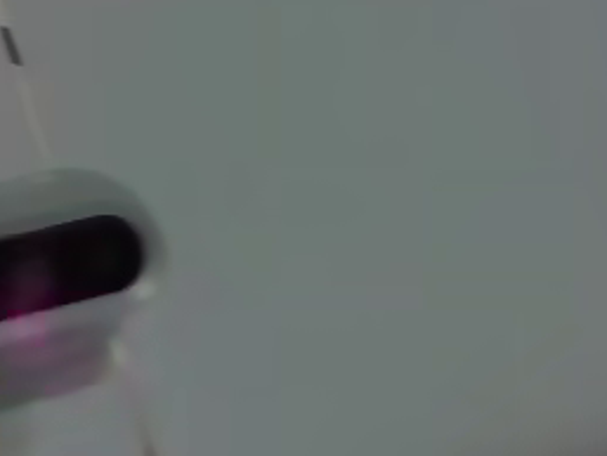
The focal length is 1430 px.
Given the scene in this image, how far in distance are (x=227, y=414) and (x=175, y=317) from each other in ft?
0.195

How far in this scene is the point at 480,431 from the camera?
78.4cm

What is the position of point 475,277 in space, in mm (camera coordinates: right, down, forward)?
(93, 27, 773)

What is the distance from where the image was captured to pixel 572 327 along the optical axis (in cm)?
79.3

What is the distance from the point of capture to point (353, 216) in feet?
2.457

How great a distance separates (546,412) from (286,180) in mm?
200

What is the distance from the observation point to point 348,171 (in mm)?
745

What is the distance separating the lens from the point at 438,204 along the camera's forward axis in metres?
0.762

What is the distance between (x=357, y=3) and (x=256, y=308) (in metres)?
0.165

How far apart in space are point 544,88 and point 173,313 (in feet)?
0.763

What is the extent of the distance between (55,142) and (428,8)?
0.674ft

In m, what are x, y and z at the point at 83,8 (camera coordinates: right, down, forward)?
(-0.107, -0.107, 0.699)

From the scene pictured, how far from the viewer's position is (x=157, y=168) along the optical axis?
28.21 inches

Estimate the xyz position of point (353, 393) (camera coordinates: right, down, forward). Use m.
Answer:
(0.027, 0.088, 0.761)

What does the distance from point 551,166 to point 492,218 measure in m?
0.044

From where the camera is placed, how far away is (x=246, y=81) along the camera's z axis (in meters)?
0.725

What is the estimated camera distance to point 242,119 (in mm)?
726

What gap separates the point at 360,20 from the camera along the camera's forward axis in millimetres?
738
